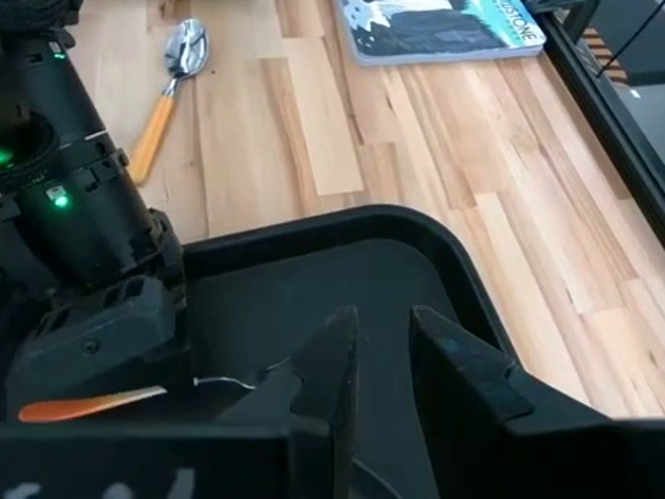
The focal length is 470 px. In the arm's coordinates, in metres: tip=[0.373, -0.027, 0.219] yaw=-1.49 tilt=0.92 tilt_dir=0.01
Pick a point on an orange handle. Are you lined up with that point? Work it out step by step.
Orange handle: at (89, 403)
Spot straight below the gripper: (329, 456)
Gap right in the picture ≈ -0.143 m
Gap up in the picture ≈ 0.021 m
Picture right, in the arm's axes = (cos(yaw), sin(yaw)) = (cos(-1.49), sin(-1.49)) = (0.081, -0.997)
Picture up, in the arm's axes = (-sin(yaw), cos(yaw)) = (0.997, 0.081)
Move = gap right × picture right + gap up × picture up = -0.143 × (0.081, -0.997) + 0.021 × (0.997, 0.081) = (0.009, 0.144) m
New position = tip + move = (0.373, -0.027) + (0.009, 0.144) = (0.382, 0.117) m
Distance to move = √(0.009² + 0.144²) = 0.144 m
Lined up (within 0.02 m)? 0.144 ≥ 0.02, so no
